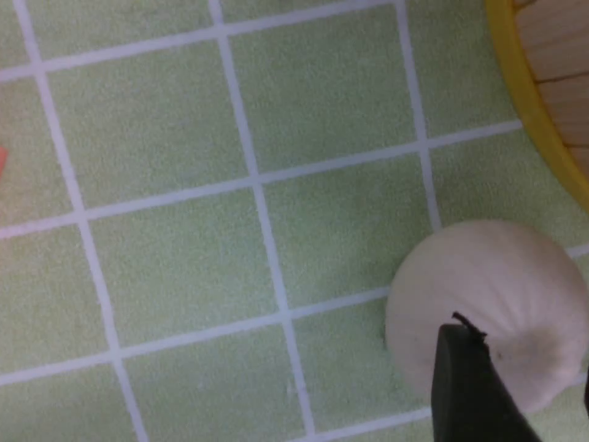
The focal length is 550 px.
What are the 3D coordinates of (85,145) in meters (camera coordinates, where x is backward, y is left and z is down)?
(-0.152, 0.056, -0.020)

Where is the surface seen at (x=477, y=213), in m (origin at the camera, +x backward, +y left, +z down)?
(-0.158, -0.053, -0.002)

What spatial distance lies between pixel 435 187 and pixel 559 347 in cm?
5.3

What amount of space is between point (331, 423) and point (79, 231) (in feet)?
0.30

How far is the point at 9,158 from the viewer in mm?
151

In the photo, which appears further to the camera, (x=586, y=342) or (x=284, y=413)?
(x=284, y=413)

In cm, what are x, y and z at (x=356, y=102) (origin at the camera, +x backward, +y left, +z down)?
(-15.2, -1.7, -3.3)

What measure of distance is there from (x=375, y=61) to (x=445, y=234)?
0.05 m

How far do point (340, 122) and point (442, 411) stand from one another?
82 millimetres

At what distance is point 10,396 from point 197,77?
0.10 m

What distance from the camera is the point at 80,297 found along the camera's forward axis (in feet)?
0.52

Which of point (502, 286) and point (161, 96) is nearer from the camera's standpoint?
point (502, 286)

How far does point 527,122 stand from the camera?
15.0 centimetres

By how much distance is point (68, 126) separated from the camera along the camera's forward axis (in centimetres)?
15.1

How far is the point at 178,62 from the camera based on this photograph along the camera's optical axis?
0.491 ft

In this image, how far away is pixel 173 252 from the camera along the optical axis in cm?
15.6

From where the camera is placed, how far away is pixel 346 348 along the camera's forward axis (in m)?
0.16

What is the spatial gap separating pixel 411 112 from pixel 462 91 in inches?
0.61

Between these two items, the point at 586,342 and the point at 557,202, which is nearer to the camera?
the point at 586,342

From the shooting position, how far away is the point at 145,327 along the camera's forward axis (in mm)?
159

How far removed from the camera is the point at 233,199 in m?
0.15
